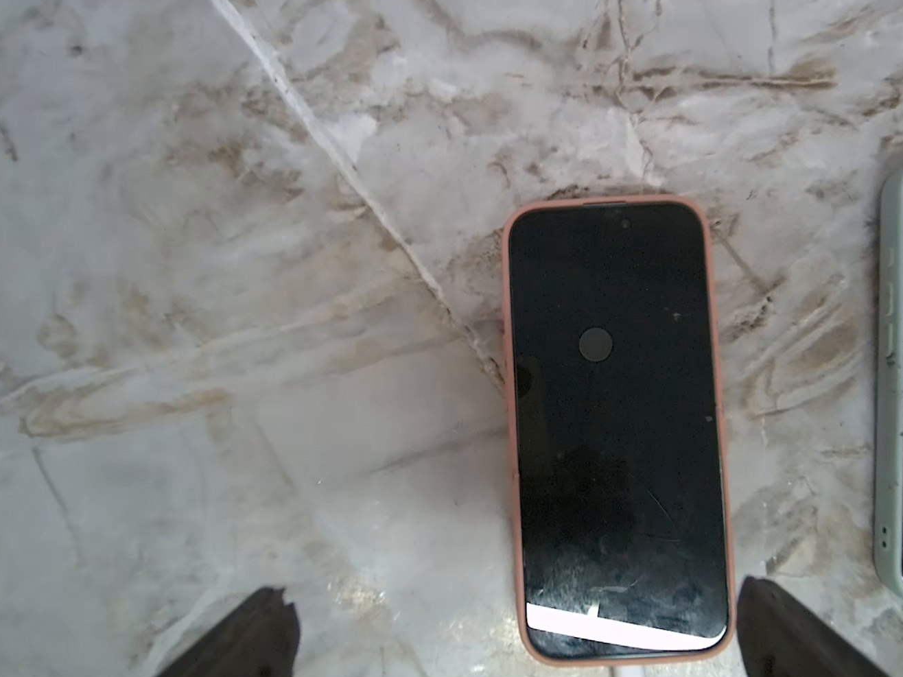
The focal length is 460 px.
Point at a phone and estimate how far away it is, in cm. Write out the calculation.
Location: (613, 385)
Endpoints: (510, 435), (722, 425)
Apparent span = sqrt((722 - 510)^2 + (435 - 425)^2) = 212 px
True span: about 7.1 cm
Distance = focal length * true span / apparent span = 460 * 7.1 / 212 = 15.4 cm
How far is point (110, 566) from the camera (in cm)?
16.2
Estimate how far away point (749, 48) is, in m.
0.18
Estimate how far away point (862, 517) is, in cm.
16.4
